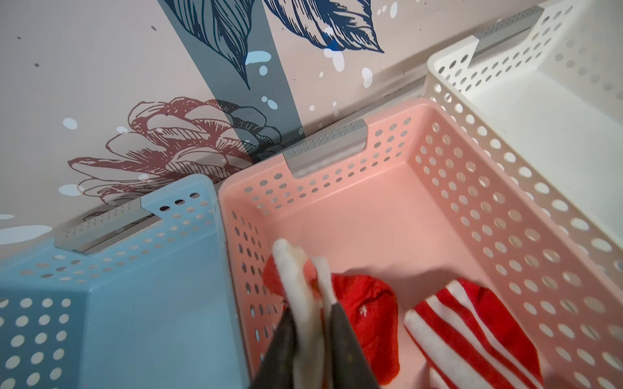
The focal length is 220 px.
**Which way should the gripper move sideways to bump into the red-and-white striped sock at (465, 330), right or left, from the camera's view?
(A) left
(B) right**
B

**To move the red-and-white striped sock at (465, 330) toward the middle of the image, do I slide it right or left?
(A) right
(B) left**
B

